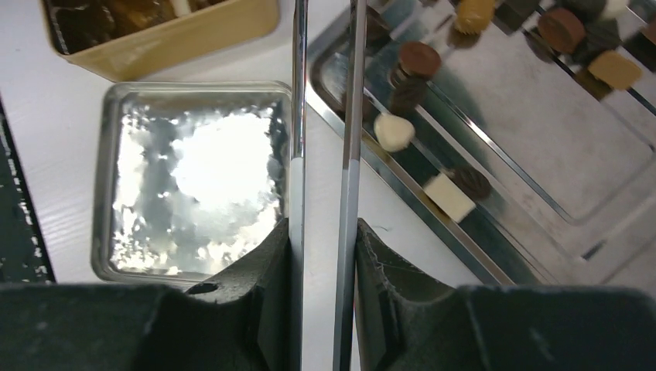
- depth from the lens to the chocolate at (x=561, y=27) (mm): 257
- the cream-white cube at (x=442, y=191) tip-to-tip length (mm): 39
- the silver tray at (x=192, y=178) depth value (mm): 303
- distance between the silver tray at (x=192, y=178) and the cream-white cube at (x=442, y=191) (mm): 218
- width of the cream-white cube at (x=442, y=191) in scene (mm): 21
